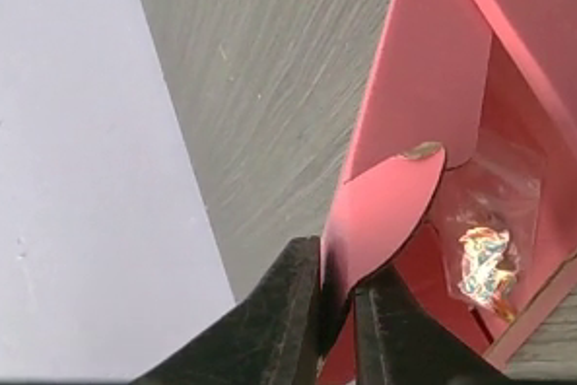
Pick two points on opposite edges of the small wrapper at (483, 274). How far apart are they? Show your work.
Real span ≈ 1.5 cm
Opposite edges: (461, 274), (515, 274)
Span in pixels = 515 − 461 = 54 px
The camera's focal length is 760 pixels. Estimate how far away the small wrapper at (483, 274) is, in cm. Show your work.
Depth = focal length × real span / span in pixels = 760 × 1.5 / 54 = 21.1 cm
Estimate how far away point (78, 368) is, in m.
0.698
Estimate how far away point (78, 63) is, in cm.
76.0
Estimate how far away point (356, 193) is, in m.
0.144
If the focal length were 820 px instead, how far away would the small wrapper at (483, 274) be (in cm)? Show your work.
Depth = focal length × real span / span in pixels = 820 × 1.5 / 54 = 22.8 cm
